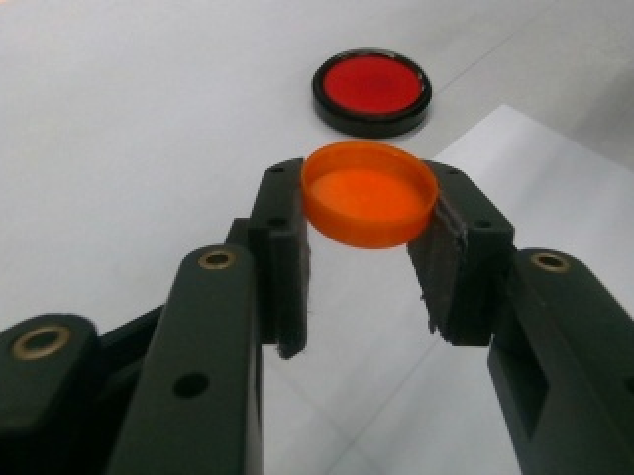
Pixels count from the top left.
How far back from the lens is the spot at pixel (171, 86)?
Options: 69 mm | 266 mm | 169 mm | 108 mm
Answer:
266 mm
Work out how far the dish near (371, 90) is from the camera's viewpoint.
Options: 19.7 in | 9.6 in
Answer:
9.6 in
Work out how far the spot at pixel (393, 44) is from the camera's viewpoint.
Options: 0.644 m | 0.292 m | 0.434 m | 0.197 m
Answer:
0.292 m
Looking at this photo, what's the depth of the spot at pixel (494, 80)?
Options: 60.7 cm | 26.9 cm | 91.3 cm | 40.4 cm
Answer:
26.9 cm
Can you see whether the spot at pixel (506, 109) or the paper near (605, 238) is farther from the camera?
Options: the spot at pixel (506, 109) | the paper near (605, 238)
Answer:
the spot at pixel (506, 109)
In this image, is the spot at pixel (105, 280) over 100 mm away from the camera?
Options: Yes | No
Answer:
Yes
